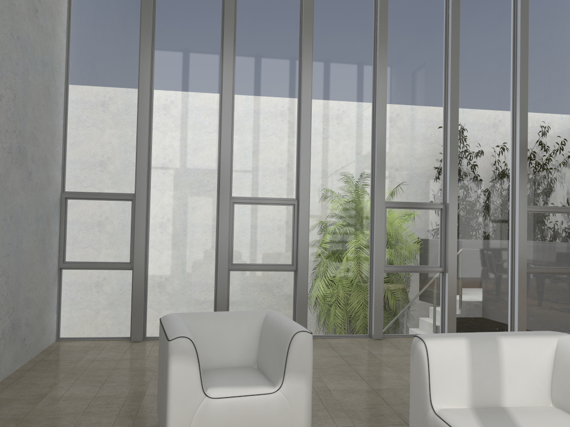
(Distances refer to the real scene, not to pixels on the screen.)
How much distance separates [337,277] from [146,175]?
2473 millimetres

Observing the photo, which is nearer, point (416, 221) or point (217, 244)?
point (217, 244)

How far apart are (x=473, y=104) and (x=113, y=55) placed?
4.33 metres

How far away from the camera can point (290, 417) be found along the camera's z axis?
9.06ft

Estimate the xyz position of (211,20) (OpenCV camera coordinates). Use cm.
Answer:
(-85, -223, 571)

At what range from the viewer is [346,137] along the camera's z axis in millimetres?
5904

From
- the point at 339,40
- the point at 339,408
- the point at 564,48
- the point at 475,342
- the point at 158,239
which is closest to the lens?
the point at 475,342

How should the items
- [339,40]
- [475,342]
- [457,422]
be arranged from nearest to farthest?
[457,422] → [475,342] → [339,40]

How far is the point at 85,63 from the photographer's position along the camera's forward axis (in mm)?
5492

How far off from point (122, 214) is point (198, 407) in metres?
3.36

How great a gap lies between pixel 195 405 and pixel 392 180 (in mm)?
4062

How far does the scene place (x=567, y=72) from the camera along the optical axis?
634 cm

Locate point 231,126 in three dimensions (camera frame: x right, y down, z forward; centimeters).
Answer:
(-61, -100, 567)

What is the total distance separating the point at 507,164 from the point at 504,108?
2.33 feet

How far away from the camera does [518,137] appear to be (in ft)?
20.1

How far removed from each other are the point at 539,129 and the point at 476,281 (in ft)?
6.93

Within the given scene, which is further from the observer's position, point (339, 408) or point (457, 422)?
point (339, 408)

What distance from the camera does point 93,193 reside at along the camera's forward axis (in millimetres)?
5467

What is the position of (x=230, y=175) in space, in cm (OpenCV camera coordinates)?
(-62, -43, 566)

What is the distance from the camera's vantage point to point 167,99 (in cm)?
561

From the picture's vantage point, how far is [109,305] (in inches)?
215

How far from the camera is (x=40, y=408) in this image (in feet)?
11.1

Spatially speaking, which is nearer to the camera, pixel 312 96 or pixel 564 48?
pixel 312 96
